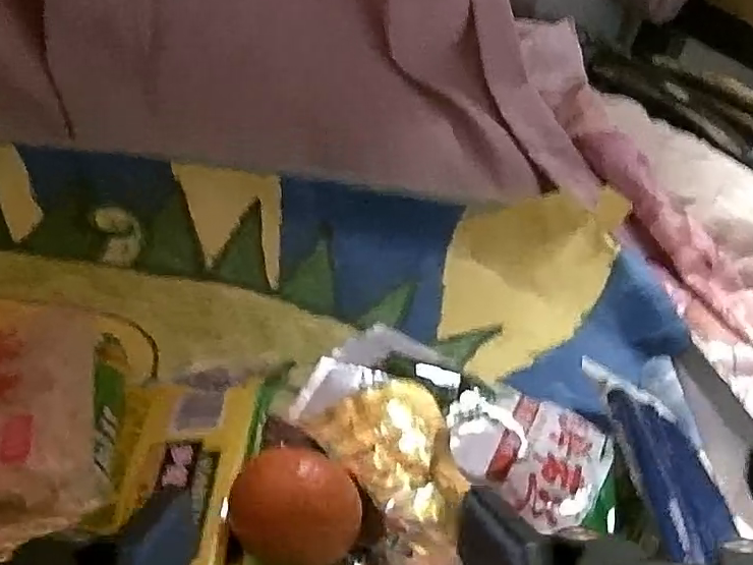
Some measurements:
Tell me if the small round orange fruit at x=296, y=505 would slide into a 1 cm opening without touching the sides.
No.
